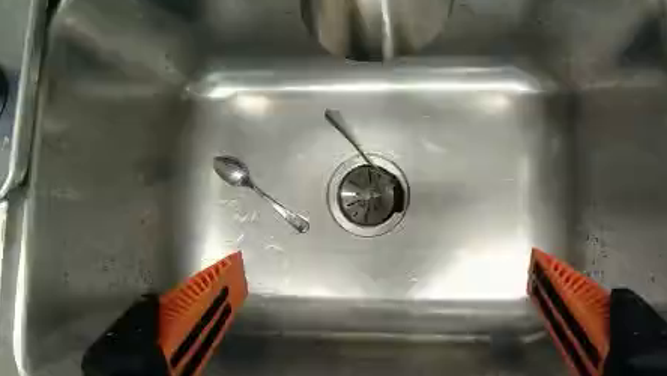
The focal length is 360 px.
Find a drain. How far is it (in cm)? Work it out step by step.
Pixel: (367, 199)
Edge pixels: (328, 196), (407, 196)
Apparent span = 407 - 328 = 79 px
True span ≈ 11.3 cm
Distance = focal length * true span / apparent span = 360 * 11.3 / 79 = 51.5 cm
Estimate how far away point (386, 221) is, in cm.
50.4
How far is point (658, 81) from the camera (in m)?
0.30
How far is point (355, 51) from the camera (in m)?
0.12
